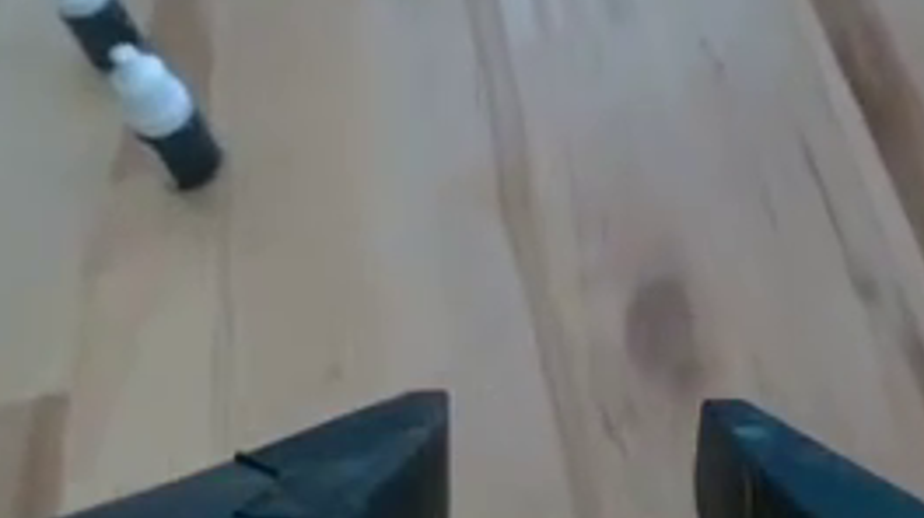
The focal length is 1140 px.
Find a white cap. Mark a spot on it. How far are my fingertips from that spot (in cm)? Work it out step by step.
Where the fingertips would meet: pixel (593, 445), depth ≈ 10.9 cm
White cap: pixel (152, 92), depth ≈ 30.9 cm
Ahead = object depth - fingertip depth = 30.9 - 10.9 = 20.0 cm
Right of the fingertips ≈ -10.0 cm
Down from the fingertips ≈ -6.1 cm
Distance = √(ahead² + right² + down²) = √(20.0² + (-10.0)² + (-6.1)²) = 23.2 cm
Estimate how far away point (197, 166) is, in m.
0.328
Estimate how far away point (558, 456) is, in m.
0.265
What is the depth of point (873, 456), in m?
0.252
